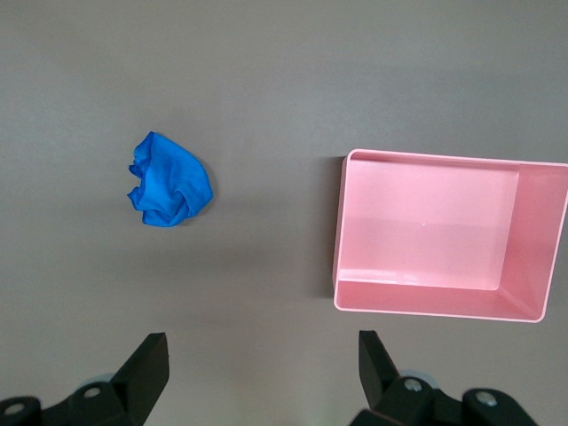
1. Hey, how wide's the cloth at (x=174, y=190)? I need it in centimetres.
~13.7 centimetres
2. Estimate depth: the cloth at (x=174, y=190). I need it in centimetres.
~54.6 centimetres
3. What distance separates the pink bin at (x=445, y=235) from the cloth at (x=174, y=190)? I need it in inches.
~18.2 inches
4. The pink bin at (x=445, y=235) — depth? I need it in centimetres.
~59.5 centimetres
